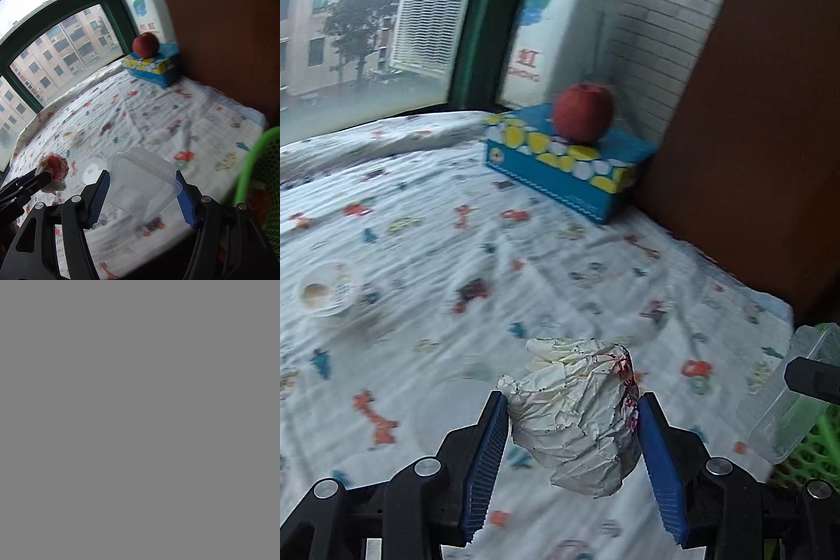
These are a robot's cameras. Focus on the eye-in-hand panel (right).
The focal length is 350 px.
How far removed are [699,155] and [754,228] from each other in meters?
0.120

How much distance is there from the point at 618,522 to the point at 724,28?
520 mm

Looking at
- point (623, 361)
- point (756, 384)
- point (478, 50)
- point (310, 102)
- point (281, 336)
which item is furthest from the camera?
point (478, 50)

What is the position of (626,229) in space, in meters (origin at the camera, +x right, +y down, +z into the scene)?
(0.091, -0.070, 0.479)

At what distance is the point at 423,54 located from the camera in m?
0.561

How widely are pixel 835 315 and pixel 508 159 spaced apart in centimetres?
79.4

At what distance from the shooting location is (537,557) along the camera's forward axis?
0.176 meters

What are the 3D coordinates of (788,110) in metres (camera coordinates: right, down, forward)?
(0.269, -0.212, 0.323)

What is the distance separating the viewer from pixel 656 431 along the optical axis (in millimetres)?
88

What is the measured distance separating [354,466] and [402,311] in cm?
14.6

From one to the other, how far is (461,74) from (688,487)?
0.795 metres

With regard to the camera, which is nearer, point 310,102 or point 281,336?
point 281,336

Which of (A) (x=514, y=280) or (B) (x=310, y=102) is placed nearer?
(A) (x=514, y=280)

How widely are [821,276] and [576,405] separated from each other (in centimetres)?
44.2

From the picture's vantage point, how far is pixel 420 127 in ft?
1.823

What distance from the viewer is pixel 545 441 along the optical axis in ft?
0.363

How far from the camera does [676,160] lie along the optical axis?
1.457ft

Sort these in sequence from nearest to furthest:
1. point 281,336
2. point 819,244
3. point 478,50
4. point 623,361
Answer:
point 623,361 < point 281,336 < point 819,244 < point 478,50

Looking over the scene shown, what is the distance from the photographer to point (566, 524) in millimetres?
198

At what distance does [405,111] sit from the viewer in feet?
2.015

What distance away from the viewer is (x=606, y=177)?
42.5cm

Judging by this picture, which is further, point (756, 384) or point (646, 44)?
point (646, 44)

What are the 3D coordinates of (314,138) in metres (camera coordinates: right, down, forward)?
(-0.399, -0.242, 0.441)
